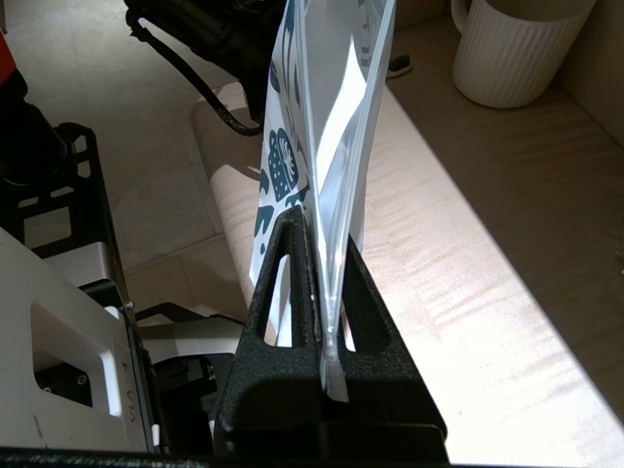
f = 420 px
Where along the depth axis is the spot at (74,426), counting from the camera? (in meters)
~0.269 m
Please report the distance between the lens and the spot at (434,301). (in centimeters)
~33.6 cm
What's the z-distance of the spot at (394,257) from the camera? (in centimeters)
~35.6 cm
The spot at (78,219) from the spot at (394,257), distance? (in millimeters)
~398 mm
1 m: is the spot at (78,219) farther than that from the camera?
No
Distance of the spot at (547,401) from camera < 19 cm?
No
